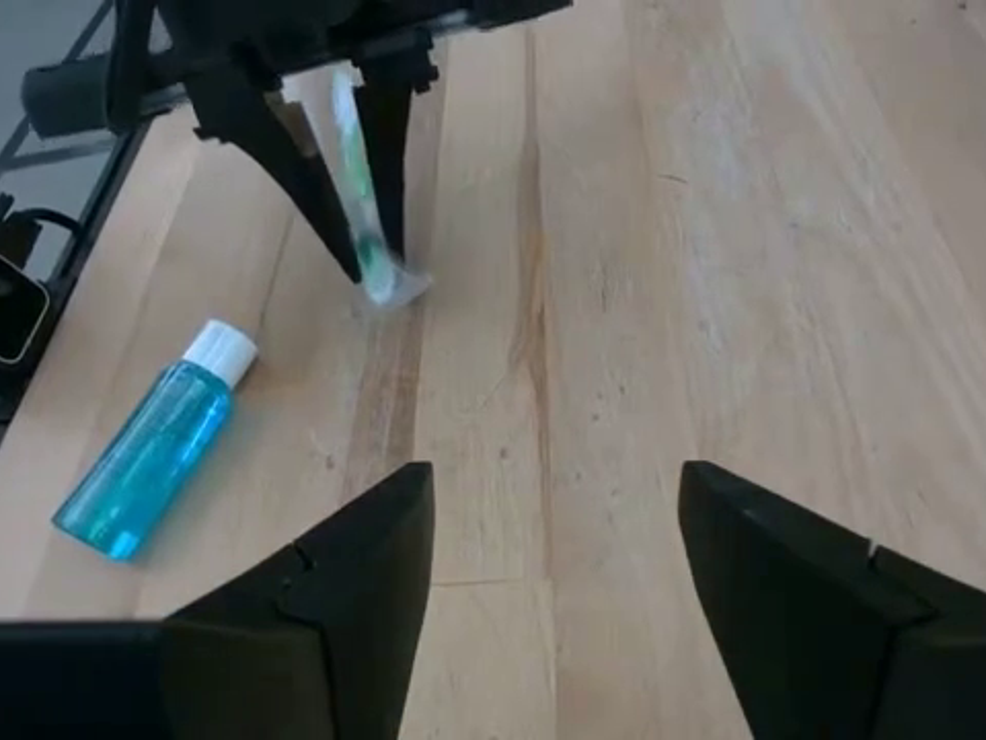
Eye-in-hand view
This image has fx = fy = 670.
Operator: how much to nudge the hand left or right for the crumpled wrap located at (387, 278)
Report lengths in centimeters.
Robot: left by 5.2 centimetres
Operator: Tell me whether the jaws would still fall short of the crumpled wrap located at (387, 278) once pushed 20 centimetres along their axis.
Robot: no
